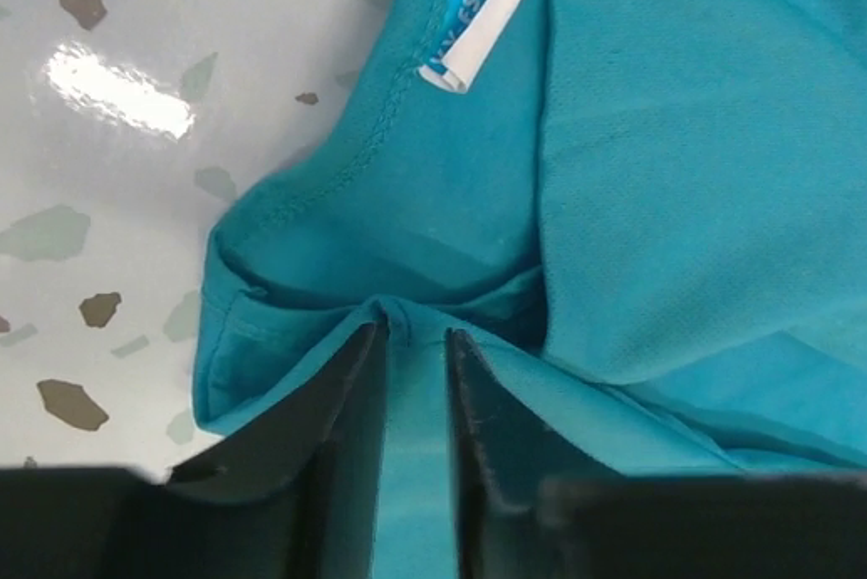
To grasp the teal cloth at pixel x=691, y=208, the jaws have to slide right.
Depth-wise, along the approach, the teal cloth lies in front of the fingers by 42 mm.
